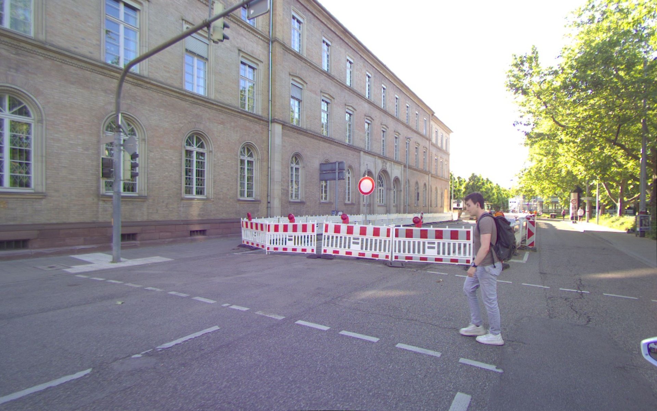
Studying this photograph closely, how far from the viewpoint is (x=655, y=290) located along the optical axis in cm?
675

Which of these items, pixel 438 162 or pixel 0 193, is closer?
pixel 0 193

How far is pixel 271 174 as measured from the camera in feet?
59.2

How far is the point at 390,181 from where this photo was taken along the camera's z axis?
32.4 m

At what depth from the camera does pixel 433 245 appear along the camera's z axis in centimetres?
1451

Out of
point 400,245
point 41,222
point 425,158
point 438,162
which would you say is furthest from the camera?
point 438,162

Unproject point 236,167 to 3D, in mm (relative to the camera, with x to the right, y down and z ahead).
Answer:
(-4541, -1865, 16264)

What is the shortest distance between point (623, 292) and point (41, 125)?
591 inches

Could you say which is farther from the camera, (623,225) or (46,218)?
(623,225)

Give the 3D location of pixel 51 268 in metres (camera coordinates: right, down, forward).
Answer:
(-6.87, 1.42, 8.29)

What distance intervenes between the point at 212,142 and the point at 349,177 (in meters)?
12.8

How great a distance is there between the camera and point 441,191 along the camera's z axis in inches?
2026

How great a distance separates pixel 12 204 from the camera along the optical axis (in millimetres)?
9343

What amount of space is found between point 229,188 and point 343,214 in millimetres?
7311

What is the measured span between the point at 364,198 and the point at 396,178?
21.8 feet

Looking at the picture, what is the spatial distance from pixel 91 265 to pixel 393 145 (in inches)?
1148

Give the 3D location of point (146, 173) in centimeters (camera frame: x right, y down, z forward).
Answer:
(-686, -123, 1252)

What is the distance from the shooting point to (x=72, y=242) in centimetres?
1051

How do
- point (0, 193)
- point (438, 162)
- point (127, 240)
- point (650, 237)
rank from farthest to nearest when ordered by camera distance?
point (438, 162) → point (650, 237) → point (127, 240) → point (0, 193)

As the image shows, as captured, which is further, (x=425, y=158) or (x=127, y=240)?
(x=425, y=158)

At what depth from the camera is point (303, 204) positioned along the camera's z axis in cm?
2054

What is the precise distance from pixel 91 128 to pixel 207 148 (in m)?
4.57

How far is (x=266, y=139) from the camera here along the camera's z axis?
1798cm
